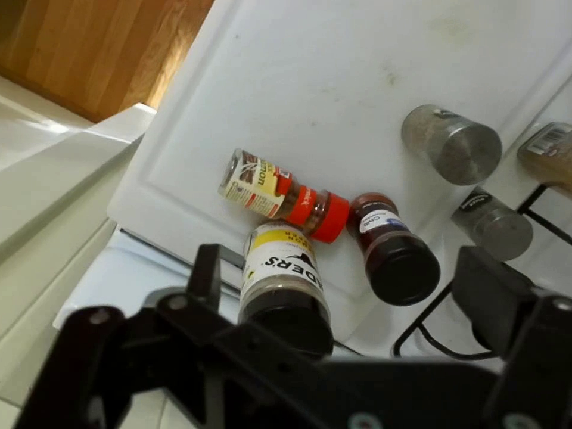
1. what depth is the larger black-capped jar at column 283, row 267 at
0.328 m
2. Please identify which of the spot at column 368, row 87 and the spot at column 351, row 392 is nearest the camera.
the spot at column 351, row 392
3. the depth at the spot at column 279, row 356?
0.089 m
